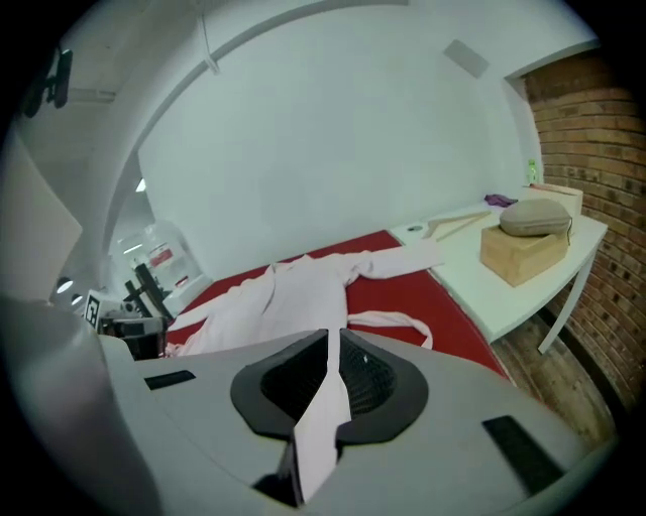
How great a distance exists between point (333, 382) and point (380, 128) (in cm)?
85.9

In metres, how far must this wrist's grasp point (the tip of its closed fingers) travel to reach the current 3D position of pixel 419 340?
0.19

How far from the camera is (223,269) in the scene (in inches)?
35.86

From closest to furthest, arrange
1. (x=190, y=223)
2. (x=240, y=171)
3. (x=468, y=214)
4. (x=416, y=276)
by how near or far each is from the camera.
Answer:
1. (x=416, y=276)
2. (x=468, y=214)
3. (x=240, y=171)
4. (x=190, y=223)

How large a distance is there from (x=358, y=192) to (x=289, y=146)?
0.39m

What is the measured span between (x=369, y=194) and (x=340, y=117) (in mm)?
379

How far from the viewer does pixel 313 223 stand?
2.437 feet

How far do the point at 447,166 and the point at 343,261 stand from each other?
0.69 metres

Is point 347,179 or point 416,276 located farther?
point 347,179

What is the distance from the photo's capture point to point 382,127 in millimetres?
537

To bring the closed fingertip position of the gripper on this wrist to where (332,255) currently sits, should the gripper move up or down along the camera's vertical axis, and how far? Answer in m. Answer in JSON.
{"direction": "up", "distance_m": 0.056}

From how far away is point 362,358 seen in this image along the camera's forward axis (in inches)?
2.94

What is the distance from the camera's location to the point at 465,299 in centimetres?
21.8

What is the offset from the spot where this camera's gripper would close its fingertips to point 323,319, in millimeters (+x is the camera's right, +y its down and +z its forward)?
(-6, 82, 201)

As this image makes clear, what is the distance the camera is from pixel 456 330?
0.598ft

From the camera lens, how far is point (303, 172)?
650mm

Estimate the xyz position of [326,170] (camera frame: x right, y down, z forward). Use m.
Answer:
(-0.014, -0.390, 0.639)

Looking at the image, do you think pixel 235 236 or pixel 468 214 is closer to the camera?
pixel 468 214

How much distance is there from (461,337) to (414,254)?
27.8 cm

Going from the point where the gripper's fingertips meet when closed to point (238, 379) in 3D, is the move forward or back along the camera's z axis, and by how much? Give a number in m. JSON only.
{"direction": "back", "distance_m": 0.061}

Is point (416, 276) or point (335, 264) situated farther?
point (335, 264)

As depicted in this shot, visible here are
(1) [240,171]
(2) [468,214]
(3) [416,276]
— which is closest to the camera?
(3) [416,276]

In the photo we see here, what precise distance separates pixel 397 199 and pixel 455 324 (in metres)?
0.61

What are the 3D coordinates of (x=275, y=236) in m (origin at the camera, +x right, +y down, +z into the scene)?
(-0.293, -0.107, 0.787)

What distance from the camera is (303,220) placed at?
2.427 ft

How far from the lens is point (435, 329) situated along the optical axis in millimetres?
203

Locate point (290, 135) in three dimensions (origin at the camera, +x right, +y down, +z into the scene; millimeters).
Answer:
(-182, -558, 582)
